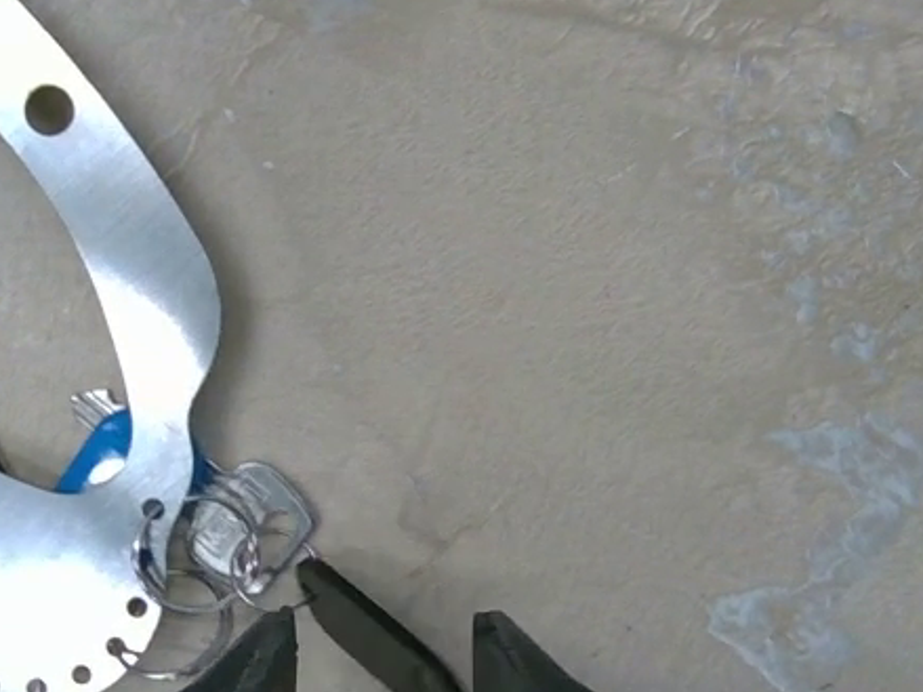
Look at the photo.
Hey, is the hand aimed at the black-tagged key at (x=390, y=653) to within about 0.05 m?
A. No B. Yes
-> B.
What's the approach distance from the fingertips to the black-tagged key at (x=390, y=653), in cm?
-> 1.2 cm
